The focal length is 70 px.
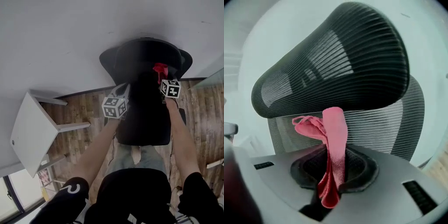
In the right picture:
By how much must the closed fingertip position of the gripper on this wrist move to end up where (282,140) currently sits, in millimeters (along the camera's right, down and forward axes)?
(-214, 68, 112)

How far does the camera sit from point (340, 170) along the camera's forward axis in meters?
0.081

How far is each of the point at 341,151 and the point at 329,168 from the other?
4.3cm

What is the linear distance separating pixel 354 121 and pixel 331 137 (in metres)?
0.055

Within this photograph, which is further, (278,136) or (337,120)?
(278,136)

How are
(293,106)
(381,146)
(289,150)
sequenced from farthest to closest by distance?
(289,150) → (293,106) → (381,146)

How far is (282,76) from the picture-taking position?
0.420 feet

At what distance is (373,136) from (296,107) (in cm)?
17.7

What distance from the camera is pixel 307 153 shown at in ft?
0.216

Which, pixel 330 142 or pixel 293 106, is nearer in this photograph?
pixel 330 142

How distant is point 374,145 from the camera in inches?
4.37

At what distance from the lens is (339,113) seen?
91 mm

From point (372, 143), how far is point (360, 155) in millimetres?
69

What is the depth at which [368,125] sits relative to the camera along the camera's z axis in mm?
110

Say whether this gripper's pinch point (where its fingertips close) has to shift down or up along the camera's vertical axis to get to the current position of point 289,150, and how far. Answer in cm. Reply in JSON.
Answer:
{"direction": "down", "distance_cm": 10.0}

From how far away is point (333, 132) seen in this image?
84mm

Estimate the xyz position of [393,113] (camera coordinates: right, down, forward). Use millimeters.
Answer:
(103, 3, 95)

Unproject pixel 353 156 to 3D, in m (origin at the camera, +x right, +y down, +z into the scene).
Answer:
(0.021, 0.053, 0.068)

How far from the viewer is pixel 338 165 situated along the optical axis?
81mm

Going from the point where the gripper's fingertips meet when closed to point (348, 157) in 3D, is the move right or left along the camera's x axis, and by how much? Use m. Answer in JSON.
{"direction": "right", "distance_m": 0.023}

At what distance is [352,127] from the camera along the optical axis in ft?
0.396

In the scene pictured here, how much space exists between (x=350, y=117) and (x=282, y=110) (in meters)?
0.187

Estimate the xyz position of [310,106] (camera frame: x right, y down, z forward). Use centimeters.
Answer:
(-5.3, -1.0, 12.9)

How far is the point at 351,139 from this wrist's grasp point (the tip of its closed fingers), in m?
0.040

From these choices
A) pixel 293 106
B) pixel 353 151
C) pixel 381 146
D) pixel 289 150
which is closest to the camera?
pixel 353 151

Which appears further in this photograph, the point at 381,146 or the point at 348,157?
the point at 381,146

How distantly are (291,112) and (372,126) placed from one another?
0.641 ft
